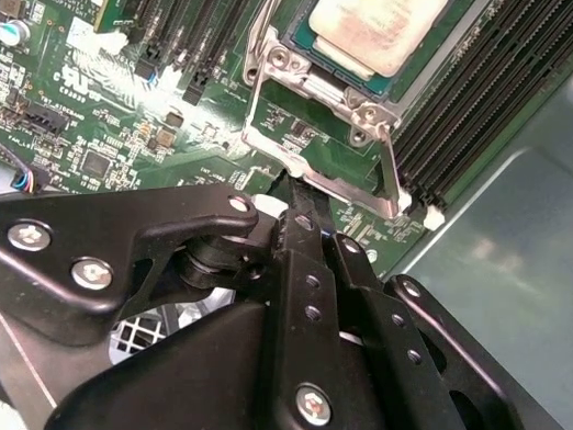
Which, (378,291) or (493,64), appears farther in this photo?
(493,64)

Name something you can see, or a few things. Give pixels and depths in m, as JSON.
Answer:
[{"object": "open cpu cover", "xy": [385, 163], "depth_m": 0.201}]

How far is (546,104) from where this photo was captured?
19.8 cm

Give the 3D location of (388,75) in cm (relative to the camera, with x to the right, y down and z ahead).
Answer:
(4.1, -5.7, 18.0)

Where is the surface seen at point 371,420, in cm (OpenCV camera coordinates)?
(1.4, 3.5, 7.3)

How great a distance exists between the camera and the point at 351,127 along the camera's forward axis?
199 mm

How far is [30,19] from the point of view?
168 millimetres

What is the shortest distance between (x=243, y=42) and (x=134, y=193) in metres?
0.107

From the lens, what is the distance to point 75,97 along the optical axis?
7.31 inches

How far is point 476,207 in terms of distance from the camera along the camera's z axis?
0.695 ft

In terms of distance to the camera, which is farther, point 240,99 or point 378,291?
point 240,99

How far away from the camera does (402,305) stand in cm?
10.4

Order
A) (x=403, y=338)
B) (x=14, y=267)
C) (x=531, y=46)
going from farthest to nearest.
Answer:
(x=531, y=46), (x=403, y=338), (x=14, y=267)

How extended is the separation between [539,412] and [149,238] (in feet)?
0.292

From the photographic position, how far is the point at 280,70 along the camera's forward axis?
0.589 ft

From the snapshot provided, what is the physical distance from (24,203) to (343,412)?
0.207 ft

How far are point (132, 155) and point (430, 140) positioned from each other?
0.138m

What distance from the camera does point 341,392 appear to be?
0.222ft
